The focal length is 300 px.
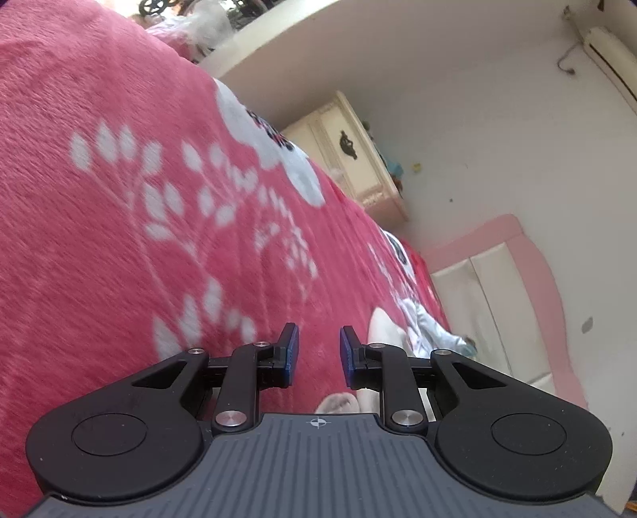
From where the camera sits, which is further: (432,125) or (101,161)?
(432,125)

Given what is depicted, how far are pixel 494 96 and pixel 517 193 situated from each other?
1.891 ft

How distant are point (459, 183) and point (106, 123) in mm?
1461

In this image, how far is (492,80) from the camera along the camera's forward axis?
122.6 cm

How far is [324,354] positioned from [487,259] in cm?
117.3

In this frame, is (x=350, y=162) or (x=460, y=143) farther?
(x=460, y=143)

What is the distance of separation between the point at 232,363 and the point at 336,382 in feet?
0.439

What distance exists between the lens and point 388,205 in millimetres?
1087

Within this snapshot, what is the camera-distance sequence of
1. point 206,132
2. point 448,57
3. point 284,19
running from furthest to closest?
point 448,57 > point 284,19 > point 206,132

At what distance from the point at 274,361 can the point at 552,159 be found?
5.280 ft

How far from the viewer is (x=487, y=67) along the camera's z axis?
123.9 cm

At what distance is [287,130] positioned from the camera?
123.9 cm

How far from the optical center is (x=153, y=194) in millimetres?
115

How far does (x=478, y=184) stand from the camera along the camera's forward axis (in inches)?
48.98

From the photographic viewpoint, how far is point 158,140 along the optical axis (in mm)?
128

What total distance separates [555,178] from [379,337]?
1.399m

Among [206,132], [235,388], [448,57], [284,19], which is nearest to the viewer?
[235,388]

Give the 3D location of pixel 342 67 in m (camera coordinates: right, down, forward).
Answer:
(0.111, -0.886, 1.152)

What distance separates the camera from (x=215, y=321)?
0.398 ft

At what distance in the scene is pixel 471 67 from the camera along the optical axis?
1.269 m

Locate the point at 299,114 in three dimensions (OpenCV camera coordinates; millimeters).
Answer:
(-91, -707, 1311)

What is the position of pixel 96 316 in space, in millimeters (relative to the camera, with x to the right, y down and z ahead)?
(-69, 17, 73)

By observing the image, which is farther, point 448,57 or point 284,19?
point 448,57
